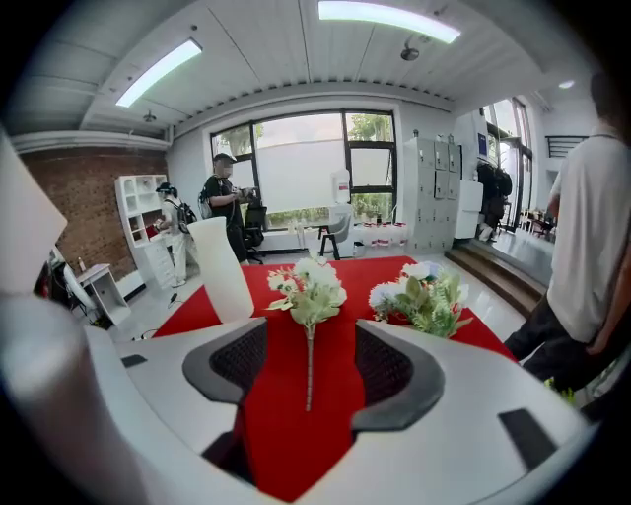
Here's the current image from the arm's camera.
Question: Find the distance between the spot at pixel (254, 228) and the spot at pixel (319, 147). [m] Digits only.
Answer: 1.88

Question: How far back from the lens is the spot at pixel (382, 165) (m)? Digits only.
Answer: 2.49

Question: Is the spot at pixel (186, 266) more remote from the camera than the spot at pixel (313, 377)?
Answer: Yes

Question: Quick check: how far is the spot at pixel (186, 266) from the spot at pixel (245, 220) (m)? Digits only.
Answer: 1.66

Question: Is the spot at pixel (254, 228) at less than 3m from the camera?
Answer: Yes

Question: Looking at this photo, what's the depth of the spot at pixel (245, 220) (m)? Digits only.
Answer: 2.68

